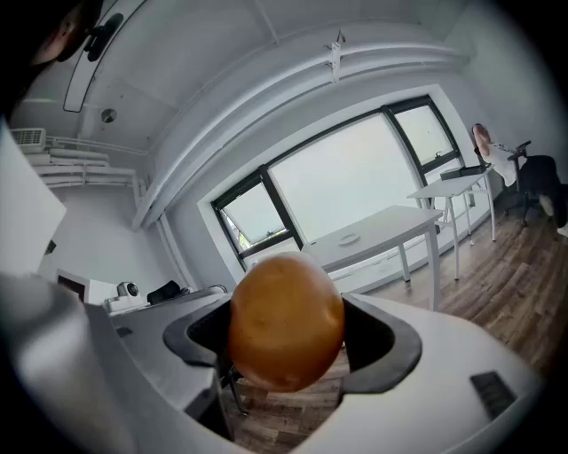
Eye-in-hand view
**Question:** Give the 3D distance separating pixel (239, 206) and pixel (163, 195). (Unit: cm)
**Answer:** 100

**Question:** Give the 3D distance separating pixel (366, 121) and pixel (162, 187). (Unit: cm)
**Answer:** 253

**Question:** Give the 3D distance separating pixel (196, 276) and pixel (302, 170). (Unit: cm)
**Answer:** 215

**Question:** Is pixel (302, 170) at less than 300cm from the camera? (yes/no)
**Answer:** Yes.

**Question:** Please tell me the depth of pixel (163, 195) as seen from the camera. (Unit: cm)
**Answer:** 128

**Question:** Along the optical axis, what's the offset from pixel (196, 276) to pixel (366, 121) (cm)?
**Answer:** -60

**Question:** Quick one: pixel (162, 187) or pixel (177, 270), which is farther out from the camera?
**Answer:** pixel (177, 270)

